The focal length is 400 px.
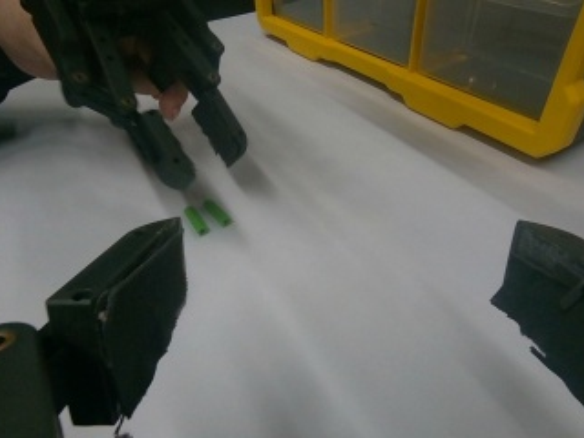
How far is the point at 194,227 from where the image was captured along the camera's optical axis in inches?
9.21

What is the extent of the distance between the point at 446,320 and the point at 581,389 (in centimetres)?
11.0

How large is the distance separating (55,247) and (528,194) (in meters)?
0.286

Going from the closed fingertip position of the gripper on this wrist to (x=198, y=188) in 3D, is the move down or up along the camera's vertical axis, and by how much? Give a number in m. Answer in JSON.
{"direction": "up", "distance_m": 0.027}

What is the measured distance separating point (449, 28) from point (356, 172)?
129 mm

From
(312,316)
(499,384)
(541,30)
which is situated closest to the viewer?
(499,384)

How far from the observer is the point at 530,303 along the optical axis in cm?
8.2

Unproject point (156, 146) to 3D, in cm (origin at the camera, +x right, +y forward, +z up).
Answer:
(-6.7, 19.8, 3.6)

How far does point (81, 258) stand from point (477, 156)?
0.858ft

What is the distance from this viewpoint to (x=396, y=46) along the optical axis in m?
0.334

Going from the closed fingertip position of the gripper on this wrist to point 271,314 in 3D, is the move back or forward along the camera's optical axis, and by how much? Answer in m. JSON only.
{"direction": "forward", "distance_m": 0.076}

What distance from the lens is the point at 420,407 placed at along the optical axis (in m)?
0.150

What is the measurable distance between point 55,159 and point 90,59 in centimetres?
14.8

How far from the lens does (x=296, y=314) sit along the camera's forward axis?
0.613 ft

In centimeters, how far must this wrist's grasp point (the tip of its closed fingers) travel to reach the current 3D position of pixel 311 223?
12.2

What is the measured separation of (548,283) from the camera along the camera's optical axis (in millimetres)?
77

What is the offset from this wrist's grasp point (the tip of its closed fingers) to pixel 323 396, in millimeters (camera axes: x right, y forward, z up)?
(0, 44, -64)

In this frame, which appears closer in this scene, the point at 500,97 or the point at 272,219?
the point at 272,219

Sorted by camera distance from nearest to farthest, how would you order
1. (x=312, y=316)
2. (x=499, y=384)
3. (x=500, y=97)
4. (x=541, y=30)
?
(x=499, y=384) < (x=312, y=316) < (x=541, y=30) < (x=500, y=97)

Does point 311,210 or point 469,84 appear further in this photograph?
point 469,84

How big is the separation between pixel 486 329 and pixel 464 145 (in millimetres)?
157

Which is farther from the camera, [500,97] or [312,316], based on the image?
[500,97]

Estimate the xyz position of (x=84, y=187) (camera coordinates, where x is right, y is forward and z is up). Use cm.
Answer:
(-14.5, 28.2, 2.2)

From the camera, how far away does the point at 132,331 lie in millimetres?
69

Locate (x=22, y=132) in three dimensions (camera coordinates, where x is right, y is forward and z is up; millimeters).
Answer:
(-238, 356, 77)

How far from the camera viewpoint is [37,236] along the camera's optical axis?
0.246 meters

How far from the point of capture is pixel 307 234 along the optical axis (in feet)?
0.745
